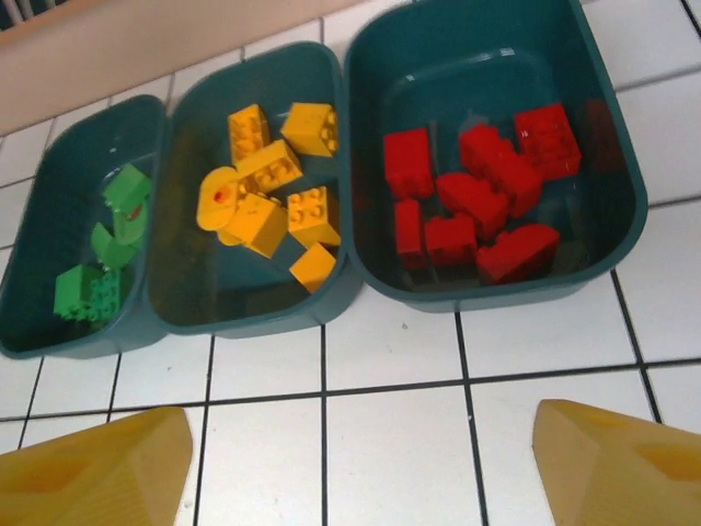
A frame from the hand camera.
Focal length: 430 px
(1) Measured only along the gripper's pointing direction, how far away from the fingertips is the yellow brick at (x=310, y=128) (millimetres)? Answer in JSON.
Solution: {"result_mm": 309}
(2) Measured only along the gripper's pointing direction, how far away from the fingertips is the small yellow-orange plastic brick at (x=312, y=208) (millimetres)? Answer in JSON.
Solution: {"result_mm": 235}
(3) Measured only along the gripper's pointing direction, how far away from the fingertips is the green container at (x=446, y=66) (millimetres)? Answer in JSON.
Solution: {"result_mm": 338}
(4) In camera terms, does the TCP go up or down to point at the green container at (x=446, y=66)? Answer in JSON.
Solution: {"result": "up"}
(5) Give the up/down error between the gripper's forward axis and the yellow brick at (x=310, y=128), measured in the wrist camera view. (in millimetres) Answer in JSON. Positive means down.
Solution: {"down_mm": -15}
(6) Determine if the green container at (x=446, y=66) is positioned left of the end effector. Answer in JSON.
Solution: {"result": false}
